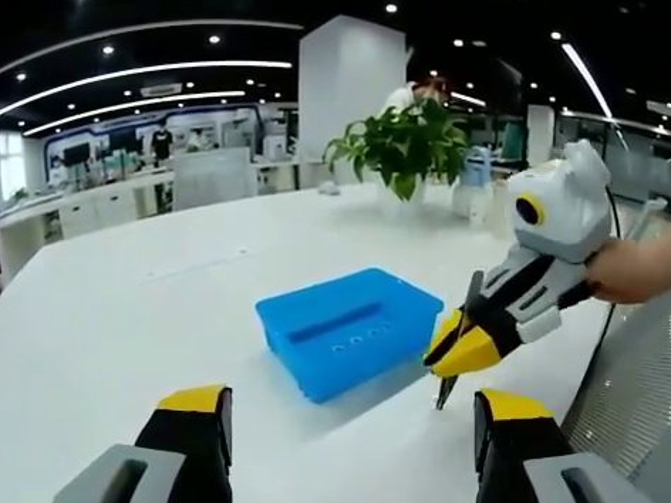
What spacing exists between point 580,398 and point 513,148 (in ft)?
5.71

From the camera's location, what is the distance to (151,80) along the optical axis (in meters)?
3.84

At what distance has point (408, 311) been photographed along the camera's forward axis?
345 mm

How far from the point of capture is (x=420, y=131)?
684mm

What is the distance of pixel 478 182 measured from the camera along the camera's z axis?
759mm

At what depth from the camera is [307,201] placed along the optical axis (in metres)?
1.04

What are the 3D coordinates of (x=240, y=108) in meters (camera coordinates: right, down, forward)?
(-1.674, -2.459, 4.610)

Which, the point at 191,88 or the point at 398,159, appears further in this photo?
the point at 191,88

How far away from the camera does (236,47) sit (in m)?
3.75

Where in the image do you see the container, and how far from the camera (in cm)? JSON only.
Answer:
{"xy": [347, 331], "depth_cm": 34.4}

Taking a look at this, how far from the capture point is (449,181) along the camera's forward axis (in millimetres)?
763

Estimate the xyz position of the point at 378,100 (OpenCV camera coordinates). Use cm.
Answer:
(47.2, -171.3, 306.4)

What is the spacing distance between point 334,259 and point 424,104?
1.637 feet

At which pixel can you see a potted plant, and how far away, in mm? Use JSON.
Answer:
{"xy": [404, 148], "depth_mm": 658}

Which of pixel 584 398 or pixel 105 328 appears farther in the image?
pixel 105 328

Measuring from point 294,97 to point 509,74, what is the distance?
419.3cm

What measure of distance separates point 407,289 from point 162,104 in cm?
556.9

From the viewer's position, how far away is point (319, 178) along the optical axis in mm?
3142

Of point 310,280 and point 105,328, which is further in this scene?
point 310,280
